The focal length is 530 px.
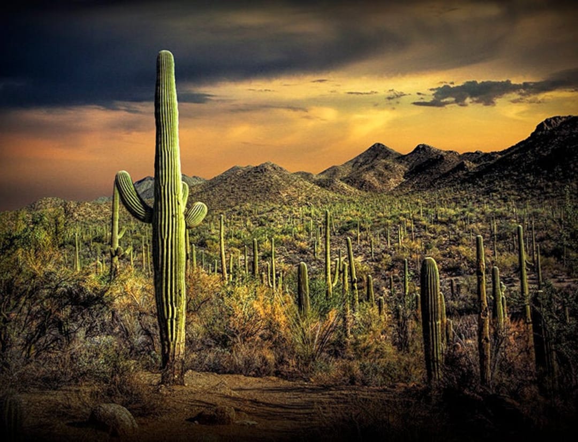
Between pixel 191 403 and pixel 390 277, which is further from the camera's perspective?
pixel 390 277

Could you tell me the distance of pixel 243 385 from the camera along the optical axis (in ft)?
34.6

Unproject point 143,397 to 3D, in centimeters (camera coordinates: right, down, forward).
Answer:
(-228, 277, 834)

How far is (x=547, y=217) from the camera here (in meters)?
35.8

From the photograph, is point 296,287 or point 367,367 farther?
point 296,287

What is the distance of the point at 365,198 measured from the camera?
241 feet

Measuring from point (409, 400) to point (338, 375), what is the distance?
9.73 ft

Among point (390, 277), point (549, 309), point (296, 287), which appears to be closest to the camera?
point (549, 309)

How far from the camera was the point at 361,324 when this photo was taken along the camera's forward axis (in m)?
15.2

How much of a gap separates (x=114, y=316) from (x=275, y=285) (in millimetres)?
11400

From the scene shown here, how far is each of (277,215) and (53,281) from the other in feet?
144

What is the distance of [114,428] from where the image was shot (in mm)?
6930

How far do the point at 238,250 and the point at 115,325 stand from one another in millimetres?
22925

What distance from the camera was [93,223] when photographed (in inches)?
2151

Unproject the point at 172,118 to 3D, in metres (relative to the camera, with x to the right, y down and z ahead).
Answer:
(-2.25, -1.97, 10.26)

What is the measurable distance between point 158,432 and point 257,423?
144 centimetres

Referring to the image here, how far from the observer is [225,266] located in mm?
24484

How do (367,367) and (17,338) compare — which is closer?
(17,338)

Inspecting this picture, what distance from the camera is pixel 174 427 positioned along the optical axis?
7508 mm

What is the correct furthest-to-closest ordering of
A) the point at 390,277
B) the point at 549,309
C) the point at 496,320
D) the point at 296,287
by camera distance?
the point at 390,277, the point at 296,287, the point at 496,320, the point at 549,309

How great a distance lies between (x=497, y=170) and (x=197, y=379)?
57.7 meters

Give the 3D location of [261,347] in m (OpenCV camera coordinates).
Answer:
(-0.67, 3.15, 13.24)

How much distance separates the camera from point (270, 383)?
1085 cm
